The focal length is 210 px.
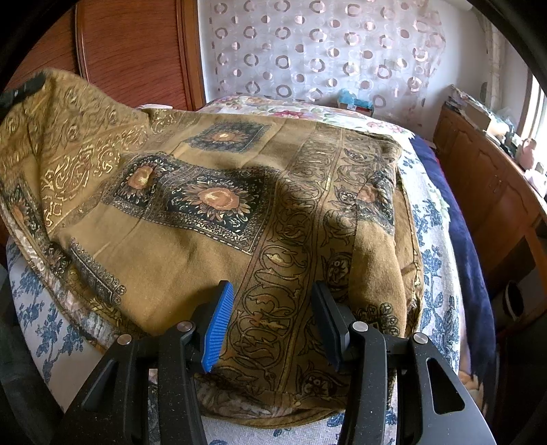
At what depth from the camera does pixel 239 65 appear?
1.529 metres

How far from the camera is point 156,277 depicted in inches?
4.91

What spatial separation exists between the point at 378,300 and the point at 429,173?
92.9 centimetres

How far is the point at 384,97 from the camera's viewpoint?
1.412 meters

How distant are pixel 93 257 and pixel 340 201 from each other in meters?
0.206

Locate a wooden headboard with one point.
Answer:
(137, 51)

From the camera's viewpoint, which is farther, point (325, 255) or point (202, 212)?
point (202, 212)

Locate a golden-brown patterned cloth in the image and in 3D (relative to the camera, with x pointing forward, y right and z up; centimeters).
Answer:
(219, 212), at (16.8, -4.3, 1.8)

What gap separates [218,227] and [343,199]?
100mm

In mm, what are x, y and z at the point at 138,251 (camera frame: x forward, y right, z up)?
(135, -100, -12)

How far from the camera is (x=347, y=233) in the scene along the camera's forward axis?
0.446ft

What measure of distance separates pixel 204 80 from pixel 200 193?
2273 mm

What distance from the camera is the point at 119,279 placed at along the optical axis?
0.117 metres

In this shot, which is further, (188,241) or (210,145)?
(210,145)

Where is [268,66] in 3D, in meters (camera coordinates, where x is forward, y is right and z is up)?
(1.496, -0.032, 1.533)

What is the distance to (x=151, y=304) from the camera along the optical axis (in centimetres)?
11.2

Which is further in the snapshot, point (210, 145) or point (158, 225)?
point (210, 145)

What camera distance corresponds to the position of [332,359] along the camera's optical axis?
0.067 meters

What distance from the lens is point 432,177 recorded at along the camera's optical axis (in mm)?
688
